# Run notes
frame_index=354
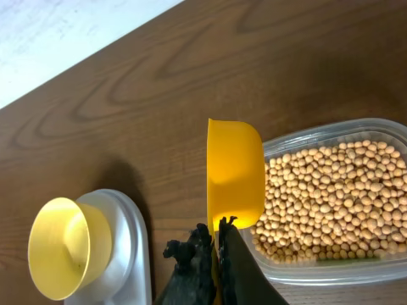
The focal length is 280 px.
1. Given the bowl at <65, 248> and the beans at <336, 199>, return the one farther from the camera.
the bowl
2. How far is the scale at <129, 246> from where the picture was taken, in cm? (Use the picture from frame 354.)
34.4 centimetres
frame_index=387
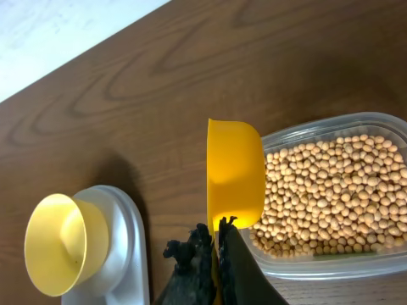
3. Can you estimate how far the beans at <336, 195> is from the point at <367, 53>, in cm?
16.3 centimetres
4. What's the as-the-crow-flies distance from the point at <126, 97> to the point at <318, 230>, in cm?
33.6 centimetres
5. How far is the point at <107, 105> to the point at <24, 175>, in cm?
24.0 centimetres
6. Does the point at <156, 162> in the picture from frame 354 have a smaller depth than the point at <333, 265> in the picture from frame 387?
no
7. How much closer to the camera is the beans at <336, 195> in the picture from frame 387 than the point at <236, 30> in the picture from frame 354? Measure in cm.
14.5 centimetres
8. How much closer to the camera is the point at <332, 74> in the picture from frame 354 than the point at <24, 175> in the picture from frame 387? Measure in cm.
23.7 centimetres
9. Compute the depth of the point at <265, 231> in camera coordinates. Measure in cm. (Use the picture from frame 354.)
25.2 centimetres
